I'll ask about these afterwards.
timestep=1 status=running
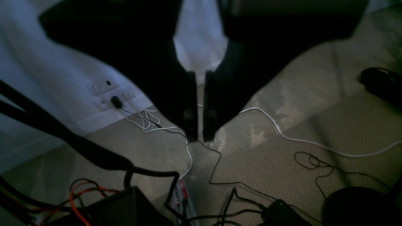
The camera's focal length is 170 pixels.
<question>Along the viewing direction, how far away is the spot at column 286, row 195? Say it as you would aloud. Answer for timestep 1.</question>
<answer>thirty centimetres</answer>
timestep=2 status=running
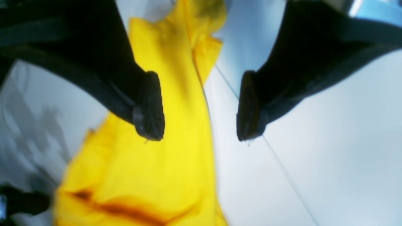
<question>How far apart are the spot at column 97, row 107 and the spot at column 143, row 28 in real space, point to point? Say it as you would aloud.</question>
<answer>fifteen centimetres</answer>
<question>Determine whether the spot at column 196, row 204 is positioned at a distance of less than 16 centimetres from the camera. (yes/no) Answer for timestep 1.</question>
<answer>no</answer>
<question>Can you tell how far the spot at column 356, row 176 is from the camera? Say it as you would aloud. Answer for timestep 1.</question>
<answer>thirty centimetres</answer>
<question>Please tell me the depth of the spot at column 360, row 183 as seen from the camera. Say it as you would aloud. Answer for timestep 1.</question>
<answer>twenty-nine centimetres</answer>
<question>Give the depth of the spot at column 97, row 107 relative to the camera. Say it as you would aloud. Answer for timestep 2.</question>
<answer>twenty-eight centimetres</answer>
